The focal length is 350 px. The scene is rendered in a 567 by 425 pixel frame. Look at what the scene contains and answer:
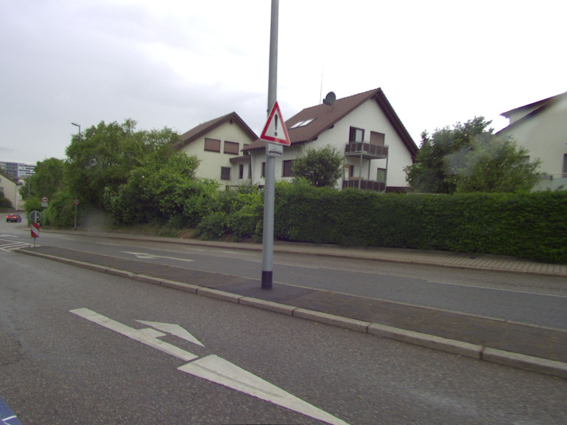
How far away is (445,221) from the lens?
13179mm

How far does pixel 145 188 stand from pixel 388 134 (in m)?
21.4

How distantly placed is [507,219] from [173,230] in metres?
18.8

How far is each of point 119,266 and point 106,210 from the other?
899 inches

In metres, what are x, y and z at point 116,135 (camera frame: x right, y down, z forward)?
(-15.48, -6.89, 31.77)

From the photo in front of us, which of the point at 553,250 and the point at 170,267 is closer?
the point at 170,267

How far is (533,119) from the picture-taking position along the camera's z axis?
22.1m

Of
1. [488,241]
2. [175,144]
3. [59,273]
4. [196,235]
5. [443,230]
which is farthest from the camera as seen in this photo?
[175,144]

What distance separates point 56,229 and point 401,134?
37792mm

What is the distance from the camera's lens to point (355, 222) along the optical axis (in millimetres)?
15266

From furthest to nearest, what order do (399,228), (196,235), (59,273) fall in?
(196,235), (399,228), (59,273)

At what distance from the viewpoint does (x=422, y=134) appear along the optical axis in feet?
80.4

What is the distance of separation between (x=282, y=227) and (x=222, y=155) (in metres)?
24.6

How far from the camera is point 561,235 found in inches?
441

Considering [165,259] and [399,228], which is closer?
[165,259]

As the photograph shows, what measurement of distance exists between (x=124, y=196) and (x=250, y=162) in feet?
39.4

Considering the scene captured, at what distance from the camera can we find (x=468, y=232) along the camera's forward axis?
1272cm

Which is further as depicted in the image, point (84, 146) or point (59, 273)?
point (84, 146)

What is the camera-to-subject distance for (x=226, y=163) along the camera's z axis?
40.4 m

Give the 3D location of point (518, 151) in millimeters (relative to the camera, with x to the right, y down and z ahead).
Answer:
(9122, -2329, 14364)

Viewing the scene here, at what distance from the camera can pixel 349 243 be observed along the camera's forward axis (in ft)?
50.7

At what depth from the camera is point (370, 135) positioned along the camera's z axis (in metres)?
31.3

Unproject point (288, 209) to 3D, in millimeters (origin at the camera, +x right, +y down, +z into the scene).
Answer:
(223, -122, 17307)
